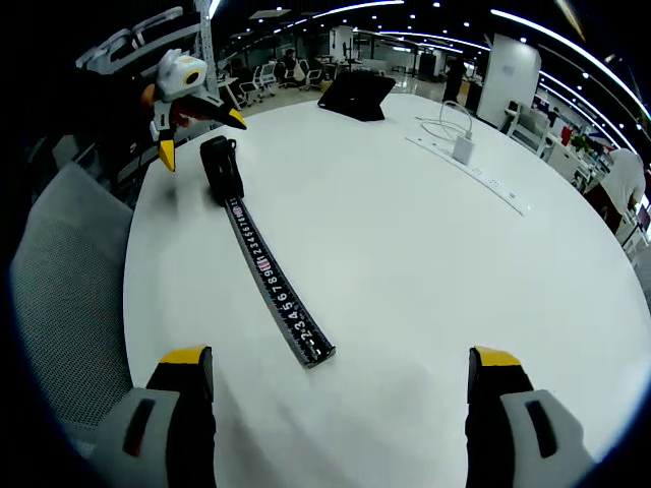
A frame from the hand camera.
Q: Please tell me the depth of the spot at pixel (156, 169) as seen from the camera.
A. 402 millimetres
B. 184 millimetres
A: A
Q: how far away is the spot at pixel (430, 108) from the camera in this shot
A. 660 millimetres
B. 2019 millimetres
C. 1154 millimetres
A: A
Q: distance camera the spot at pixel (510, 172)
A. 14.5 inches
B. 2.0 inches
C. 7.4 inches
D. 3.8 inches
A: A
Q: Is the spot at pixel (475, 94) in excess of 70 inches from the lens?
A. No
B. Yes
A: B
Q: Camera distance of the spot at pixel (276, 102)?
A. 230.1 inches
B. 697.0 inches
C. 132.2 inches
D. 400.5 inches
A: C
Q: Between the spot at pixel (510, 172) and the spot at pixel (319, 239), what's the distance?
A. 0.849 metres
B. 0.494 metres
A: B
